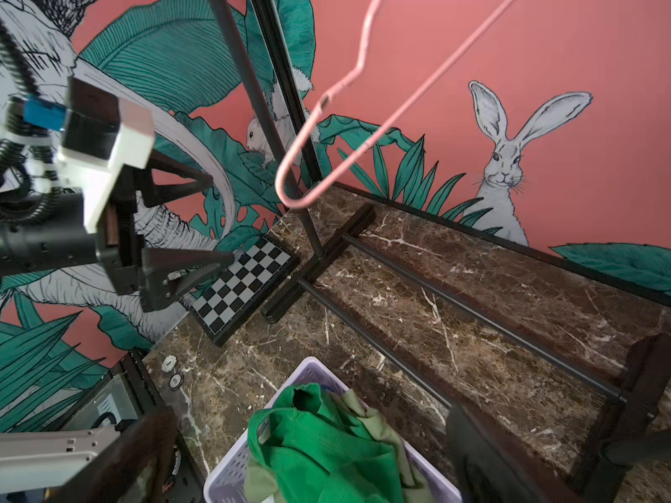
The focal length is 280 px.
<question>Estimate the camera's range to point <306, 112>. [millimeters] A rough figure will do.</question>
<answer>Roughly 812 mm</answer>
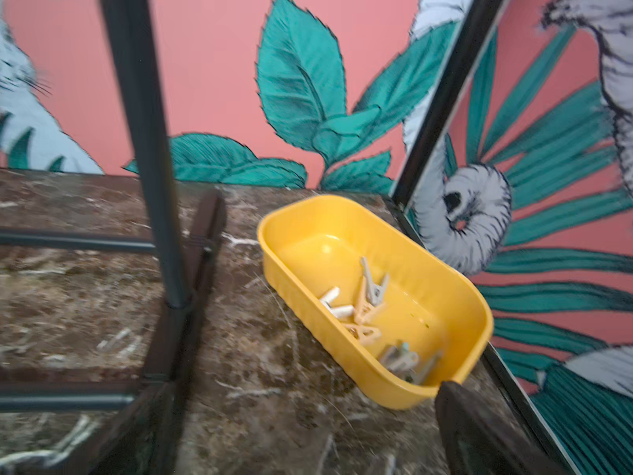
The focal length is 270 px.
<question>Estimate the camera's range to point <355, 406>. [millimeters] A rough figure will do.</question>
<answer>Roughly 248 mm</answer>
